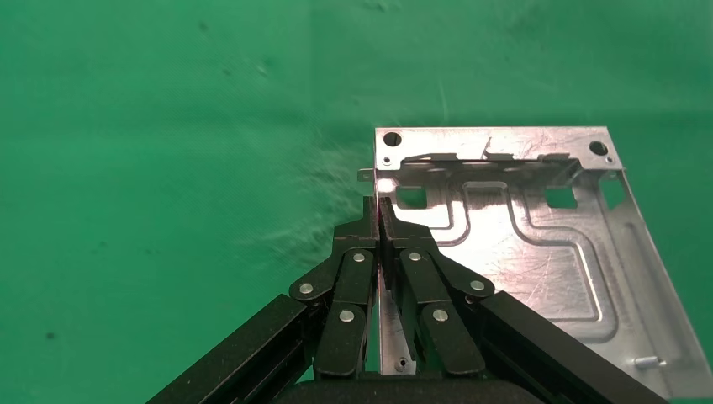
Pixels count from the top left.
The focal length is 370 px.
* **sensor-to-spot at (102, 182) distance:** 7.5 in
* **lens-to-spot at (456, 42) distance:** 8.0 in
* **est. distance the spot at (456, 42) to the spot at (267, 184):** 5.1 in
